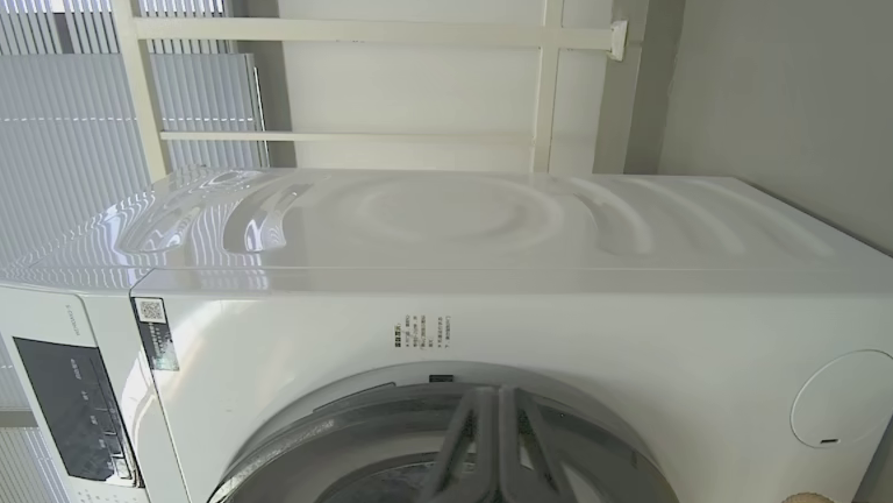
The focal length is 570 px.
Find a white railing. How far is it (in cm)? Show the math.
Location: (550, 37)
Endpoints: (118, 36), (625, 27)
Span in the image = √((625 - 118)² + (36 - 27)²) = 507 px
True span ≈ 86.7 cm
Distance from the camera = focal length × true span / span in the image = 570 × 86.7 / 507 = 97.5 cm
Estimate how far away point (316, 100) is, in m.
1.08
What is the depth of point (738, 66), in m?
0.83
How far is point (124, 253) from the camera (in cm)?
44.8
